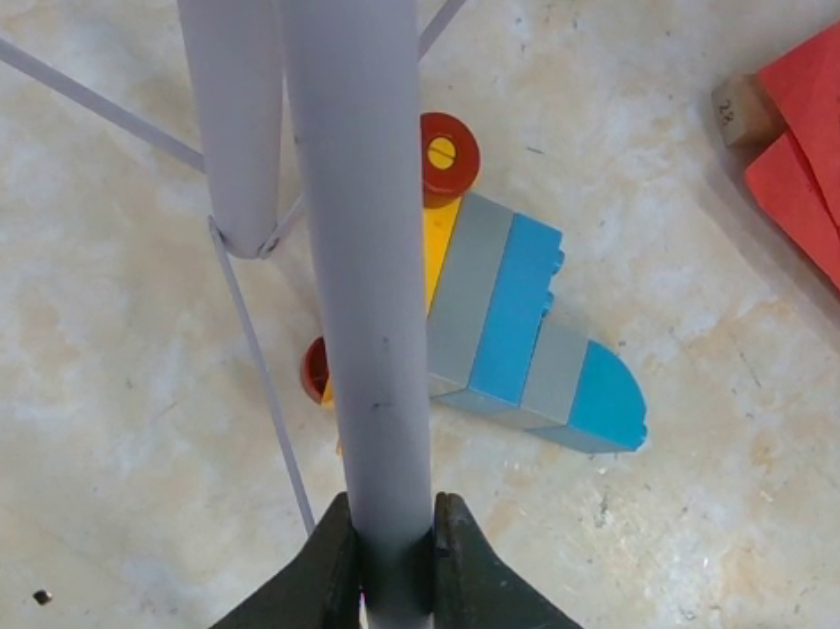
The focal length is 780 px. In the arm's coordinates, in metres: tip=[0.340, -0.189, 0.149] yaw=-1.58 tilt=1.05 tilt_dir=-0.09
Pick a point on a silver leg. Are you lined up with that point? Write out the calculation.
Silver leg: at (347, 25)
Going straight down, the gripper lands at: (400, 514)
Error right in the picture ≈ -0.017 m
Error up in the picture ≈ 0.039 m
Picture right, in the arm's axes = (cos(yaw), sin(yaw)) = (cos(-1.58), sin(-1.58)) = (-0.009, -1.000)
Picture up, in the arm's axes = (-sin(yaw), cos(yaw)) = (1.000, -0.009)
Move = error right × picture right + error up × picture up = -0.017 × (-0.009, -1.000) + 0.039 × (1.000, -0.009) = (0.039, 0.017) m
Goal = tip + move = (0.340, -0.189) + (0.039, 0.017) = (0.379, -0.172) m
Length of the move = √(0.039² + 0.017²) = 0.043 m
Lined up (within 0.02 m)? 0.043 ≥ 0.02, so no
